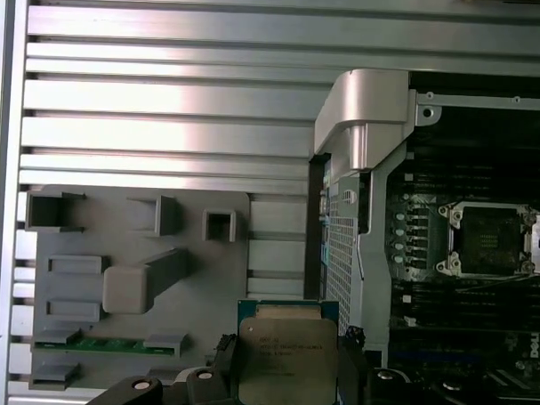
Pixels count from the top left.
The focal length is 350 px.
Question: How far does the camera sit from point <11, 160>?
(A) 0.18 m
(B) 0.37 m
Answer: B

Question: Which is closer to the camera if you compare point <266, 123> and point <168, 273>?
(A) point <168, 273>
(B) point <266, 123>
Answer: A

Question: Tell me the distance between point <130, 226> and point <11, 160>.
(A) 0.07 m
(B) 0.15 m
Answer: B

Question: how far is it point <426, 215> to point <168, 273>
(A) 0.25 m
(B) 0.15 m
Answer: A

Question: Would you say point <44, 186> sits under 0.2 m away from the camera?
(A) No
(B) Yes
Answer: A

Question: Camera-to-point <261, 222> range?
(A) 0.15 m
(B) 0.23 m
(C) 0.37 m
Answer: C

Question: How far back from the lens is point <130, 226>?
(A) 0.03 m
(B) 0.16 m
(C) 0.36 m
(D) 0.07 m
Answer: C

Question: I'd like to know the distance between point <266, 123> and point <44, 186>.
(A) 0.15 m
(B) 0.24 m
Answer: B

